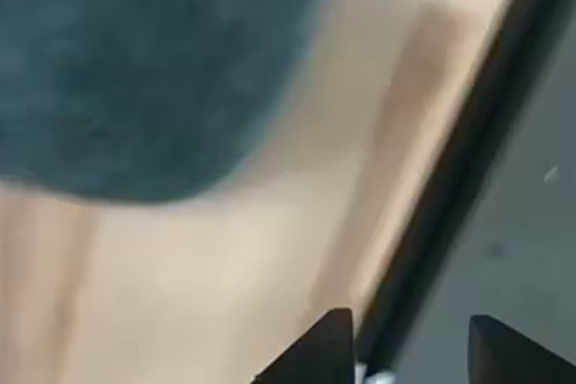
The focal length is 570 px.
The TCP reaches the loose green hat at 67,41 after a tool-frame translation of 104 mm to the left, 53 mm up and 90 mm forward.
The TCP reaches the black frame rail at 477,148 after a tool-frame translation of 29 mm to the right, 16 mm up and 107 mm forward.
